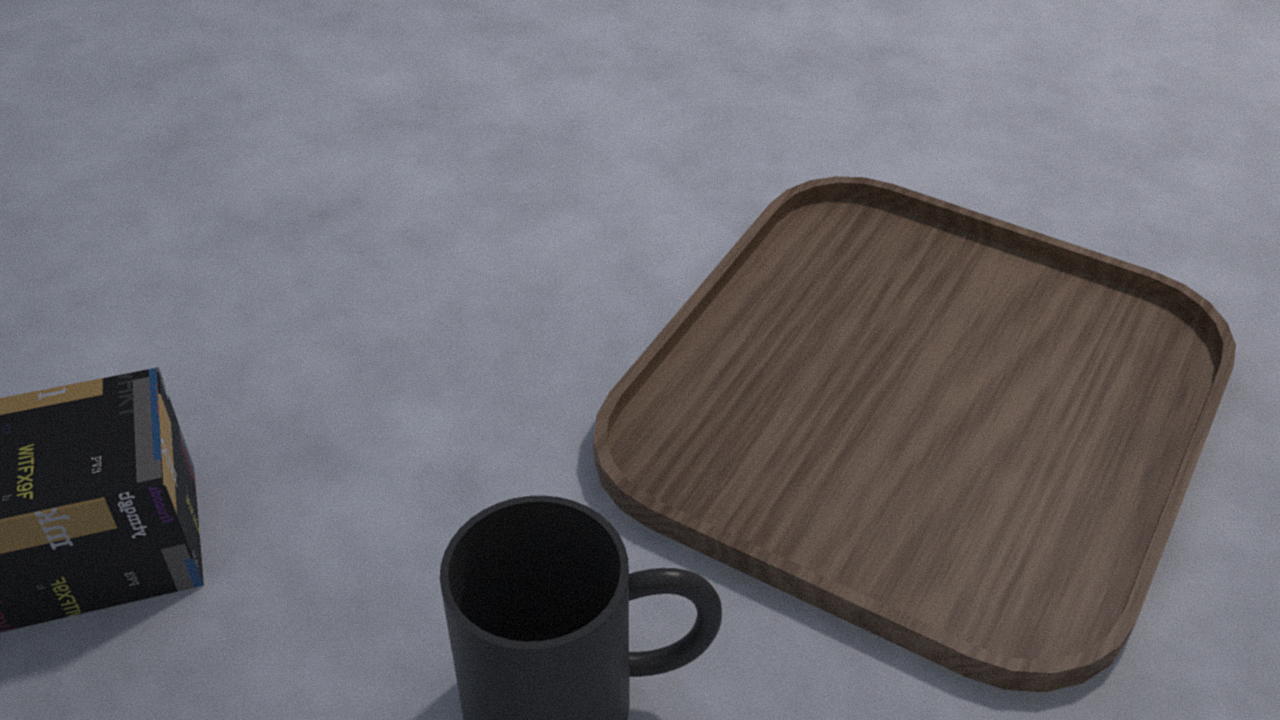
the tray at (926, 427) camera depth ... 64.7 cm.
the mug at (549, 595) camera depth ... 53.9 cm.
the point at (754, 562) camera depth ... 57.8 cm.
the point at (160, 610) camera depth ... 57.2 cm.
